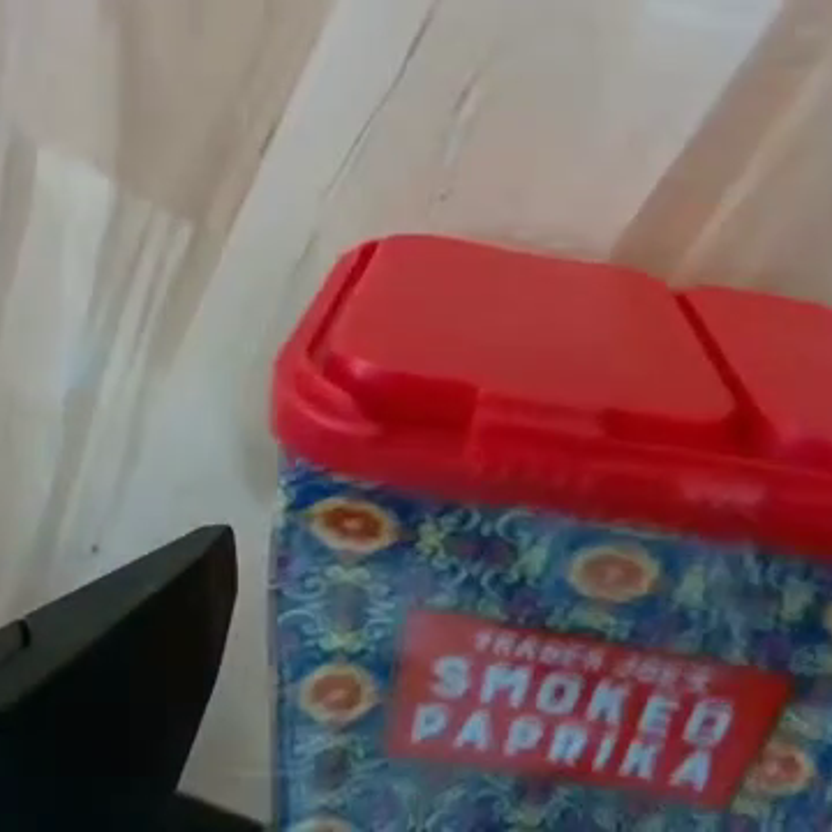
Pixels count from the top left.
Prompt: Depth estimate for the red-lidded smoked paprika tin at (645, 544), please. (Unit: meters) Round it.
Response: 0.06 m.

